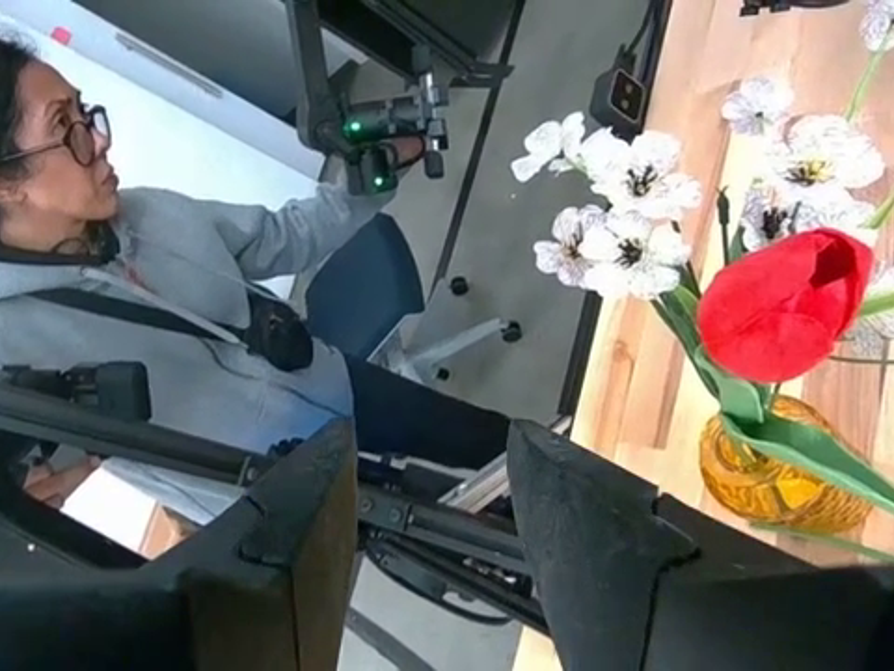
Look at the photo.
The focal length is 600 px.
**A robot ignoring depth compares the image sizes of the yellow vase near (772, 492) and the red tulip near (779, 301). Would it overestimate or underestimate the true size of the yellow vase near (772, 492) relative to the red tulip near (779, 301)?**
Underestimate.

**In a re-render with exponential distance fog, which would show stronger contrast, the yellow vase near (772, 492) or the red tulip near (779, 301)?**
The red tulip.

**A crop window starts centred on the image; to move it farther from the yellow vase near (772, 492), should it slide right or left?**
Left.

